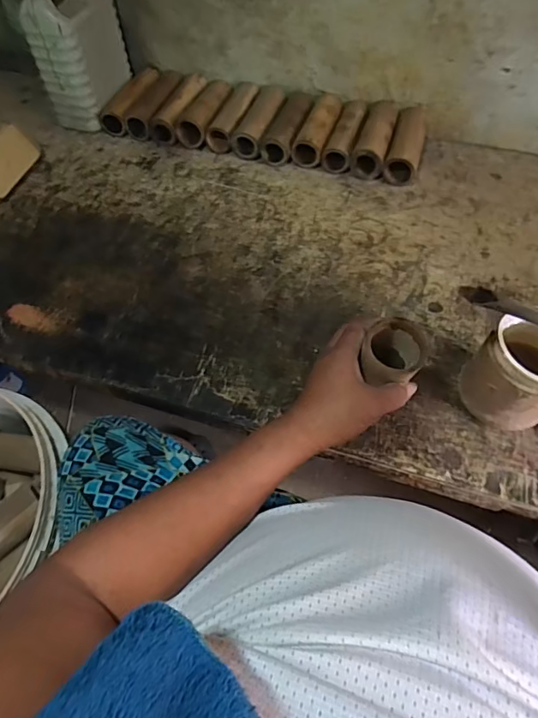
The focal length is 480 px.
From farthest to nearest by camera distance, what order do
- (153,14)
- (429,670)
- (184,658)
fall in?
(153,14) > (429,670) > (184,658)

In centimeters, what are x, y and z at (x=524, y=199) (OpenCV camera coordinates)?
(43.7, -27.4, 82.7)

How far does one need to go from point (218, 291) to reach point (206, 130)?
361 millimetres

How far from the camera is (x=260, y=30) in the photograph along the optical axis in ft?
2.858

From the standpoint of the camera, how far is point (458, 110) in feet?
2.849

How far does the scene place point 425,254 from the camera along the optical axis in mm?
754

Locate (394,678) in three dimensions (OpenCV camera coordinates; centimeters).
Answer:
(6.9, 17.5, 27.3)

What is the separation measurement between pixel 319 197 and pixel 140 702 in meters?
0.775

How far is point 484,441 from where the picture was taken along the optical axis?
1.902 feet

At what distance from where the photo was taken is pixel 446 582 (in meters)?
0.328

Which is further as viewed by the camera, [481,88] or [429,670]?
[481,88]

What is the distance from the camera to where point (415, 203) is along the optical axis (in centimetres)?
82.2

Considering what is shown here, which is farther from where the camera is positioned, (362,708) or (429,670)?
(429,670)

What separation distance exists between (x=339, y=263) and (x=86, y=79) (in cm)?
58.9

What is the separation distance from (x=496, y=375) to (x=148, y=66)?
0.930 meters

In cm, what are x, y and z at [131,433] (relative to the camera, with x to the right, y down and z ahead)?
(-17.5, 9.4, 60.9)

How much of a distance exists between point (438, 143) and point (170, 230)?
1.788ft

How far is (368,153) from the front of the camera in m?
0.824

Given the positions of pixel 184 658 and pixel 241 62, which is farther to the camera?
pixel 241 62

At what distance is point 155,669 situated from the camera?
21.0cm

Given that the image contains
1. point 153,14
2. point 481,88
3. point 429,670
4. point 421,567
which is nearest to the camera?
point 429,670

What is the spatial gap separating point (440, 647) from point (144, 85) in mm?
1044

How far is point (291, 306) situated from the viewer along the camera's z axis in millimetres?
705
